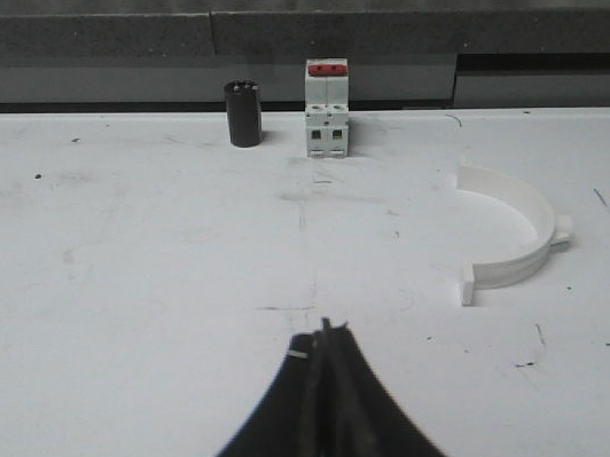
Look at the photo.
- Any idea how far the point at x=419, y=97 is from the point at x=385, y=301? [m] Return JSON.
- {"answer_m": 0.288}
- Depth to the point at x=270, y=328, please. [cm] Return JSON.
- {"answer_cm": 32.7}
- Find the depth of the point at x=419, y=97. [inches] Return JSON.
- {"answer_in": 22.1}
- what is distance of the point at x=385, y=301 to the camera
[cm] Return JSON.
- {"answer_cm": 34.1}
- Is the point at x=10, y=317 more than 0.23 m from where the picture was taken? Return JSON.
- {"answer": true}
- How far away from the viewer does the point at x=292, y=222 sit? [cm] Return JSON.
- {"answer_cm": 41.1}
